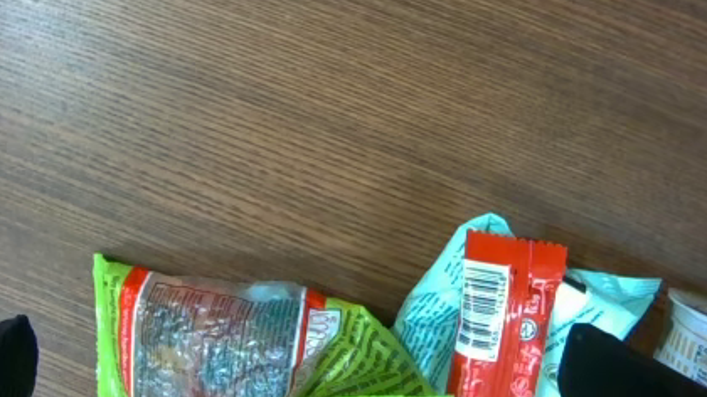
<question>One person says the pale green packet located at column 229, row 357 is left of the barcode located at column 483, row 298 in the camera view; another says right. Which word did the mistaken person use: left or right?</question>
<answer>right</answer>
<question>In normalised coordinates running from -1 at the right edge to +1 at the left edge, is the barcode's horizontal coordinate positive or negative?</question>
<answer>negative</answer>
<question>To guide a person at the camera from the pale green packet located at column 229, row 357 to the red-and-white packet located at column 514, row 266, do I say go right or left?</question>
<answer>right</answer>
